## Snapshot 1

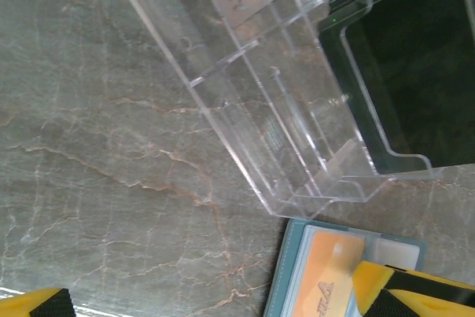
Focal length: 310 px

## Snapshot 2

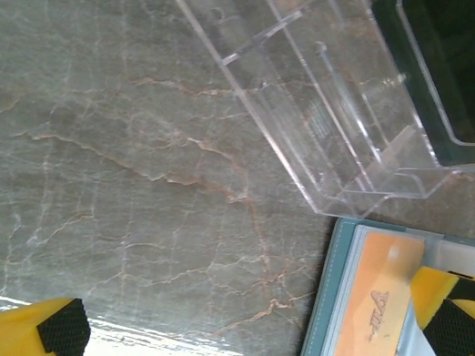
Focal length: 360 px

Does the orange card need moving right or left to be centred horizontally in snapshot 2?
Left
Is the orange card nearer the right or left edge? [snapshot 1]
Right
